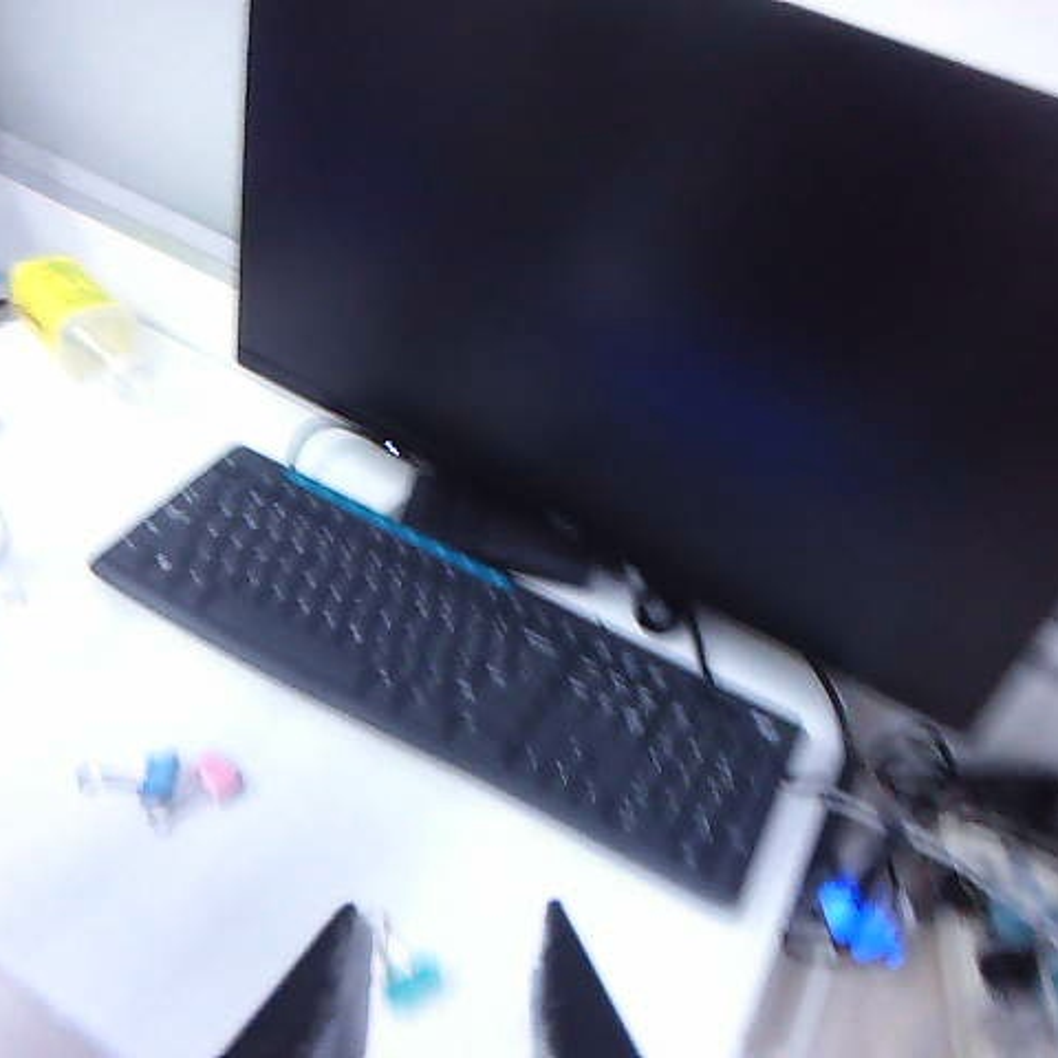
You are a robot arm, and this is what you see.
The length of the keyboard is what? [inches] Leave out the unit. 17
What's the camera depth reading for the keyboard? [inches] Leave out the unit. 25
